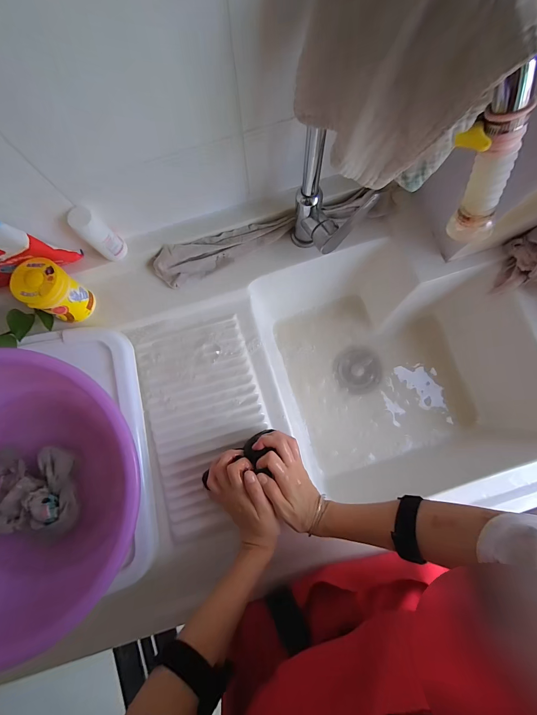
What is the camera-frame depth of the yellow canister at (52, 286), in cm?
47.2
